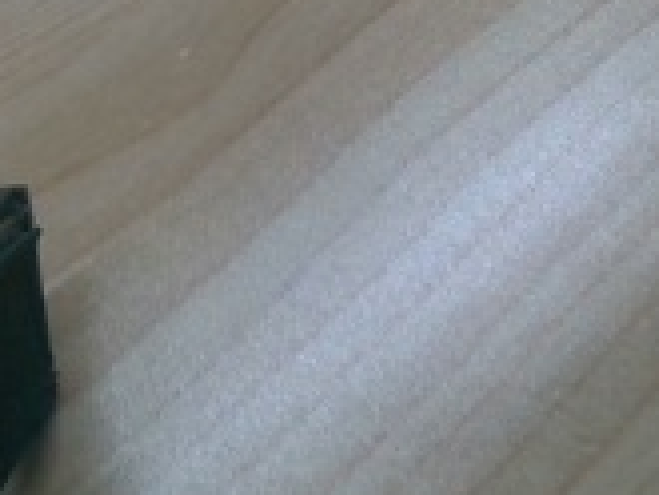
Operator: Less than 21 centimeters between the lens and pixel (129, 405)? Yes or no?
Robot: yes
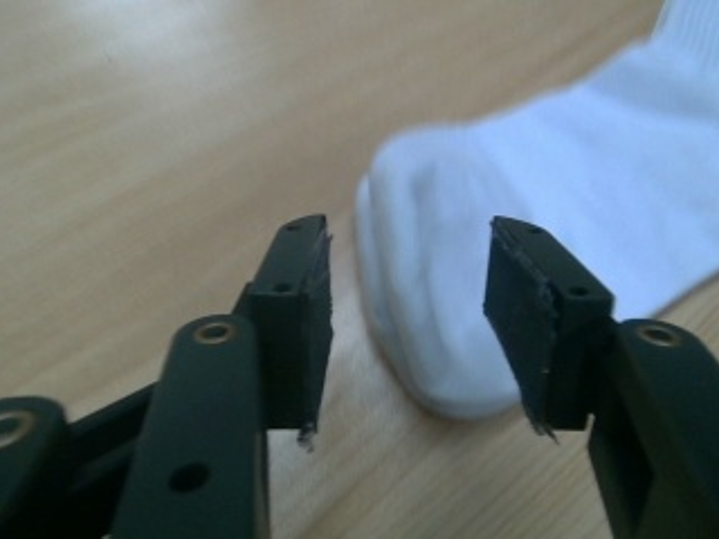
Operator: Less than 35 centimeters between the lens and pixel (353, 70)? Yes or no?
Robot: yes
